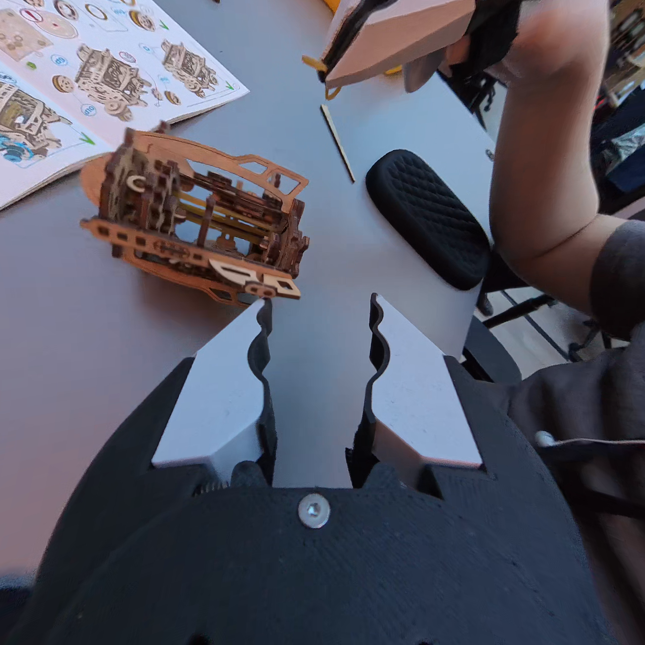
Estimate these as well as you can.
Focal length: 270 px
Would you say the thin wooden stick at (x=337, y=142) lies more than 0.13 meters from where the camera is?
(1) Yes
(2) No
1
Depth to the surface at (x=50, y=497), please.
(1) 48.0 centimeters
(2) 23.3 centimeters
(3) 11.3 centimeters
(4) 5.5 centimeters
3
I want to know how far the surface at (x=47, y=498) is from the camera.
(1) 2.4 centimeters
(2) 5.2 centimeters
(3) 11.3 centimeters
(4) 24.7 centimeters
3
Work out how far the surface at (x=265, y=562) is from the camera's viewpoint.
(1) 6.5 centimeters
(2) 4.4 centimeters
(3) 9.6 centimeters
2
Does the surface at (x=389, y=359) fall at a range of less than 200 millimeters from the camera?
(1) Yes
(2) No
1
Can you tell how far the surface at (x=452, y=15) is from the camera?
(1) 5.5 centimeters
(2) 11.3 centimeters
2
